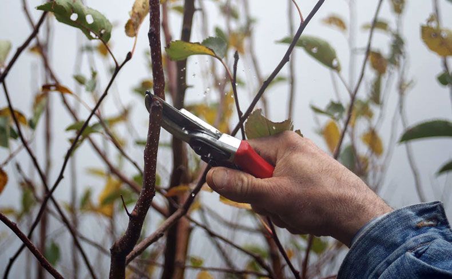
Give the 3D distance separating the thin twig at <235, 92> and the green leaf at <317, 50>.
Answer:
13.4 centimeters.
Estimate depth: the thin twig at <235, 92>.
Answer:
56.8 centimeters.
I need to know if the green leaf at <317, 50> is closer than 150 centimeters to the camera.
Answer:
Yes.
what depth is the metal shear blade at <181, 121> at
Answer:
55.1 centimeters.
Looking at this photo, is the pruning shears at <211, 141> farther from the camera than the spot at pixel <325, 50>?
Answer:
No.
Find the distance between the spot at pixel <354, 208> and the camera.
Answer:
57.7 centimeters.
